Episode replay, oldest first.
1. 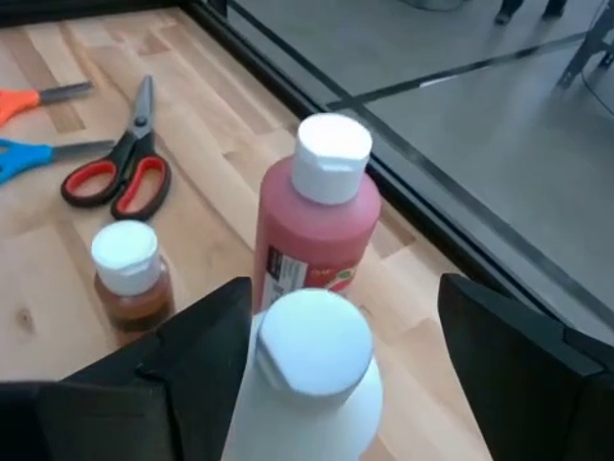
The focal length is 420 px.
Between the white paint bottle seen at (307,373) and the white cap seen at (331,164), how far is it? I'd say 75mm.
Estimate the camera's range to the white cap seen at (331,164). 145mm from the camera.
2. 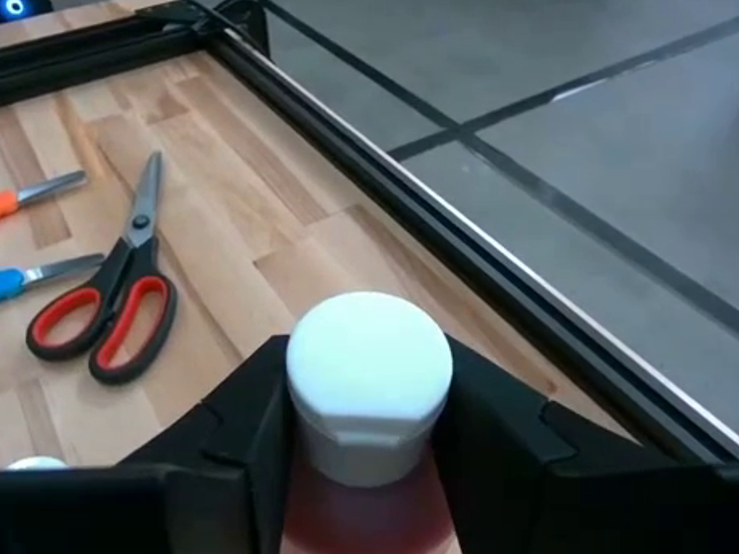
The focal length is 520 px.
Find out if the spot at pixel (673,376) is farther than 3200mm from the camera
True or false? False.
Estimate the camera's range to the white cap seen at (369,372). Its depth is about 87mm.
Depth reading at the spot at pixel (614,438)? I'd estimate 69mm.
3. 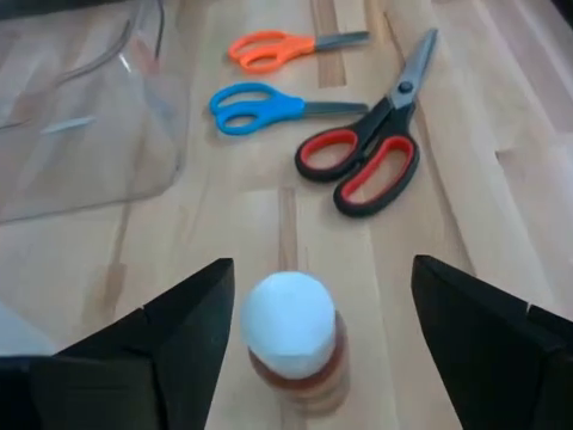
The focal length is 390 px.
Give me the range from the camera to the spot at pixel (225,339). Approximately 94mm.
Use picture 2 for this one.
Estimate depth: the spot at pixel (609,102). The camera is 2188mm from the spot at pixel (609,102).
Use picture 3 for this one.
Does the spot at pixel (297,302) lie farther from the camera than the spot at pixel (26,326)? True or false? False.
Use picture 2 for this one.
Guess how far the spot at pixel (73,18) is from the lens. 551mm.
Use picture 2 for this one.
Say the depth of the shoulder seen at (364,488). 94mm, roughly.
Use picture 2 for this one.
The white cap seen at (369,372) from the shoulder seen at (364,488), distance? It comes to 23mm.
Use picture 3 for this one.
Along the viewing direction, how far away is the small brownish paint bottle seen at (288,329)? It's roughly 109mm from the lens.
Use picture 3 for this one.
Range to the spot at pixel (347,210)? It's roughly 236mm from the lens.
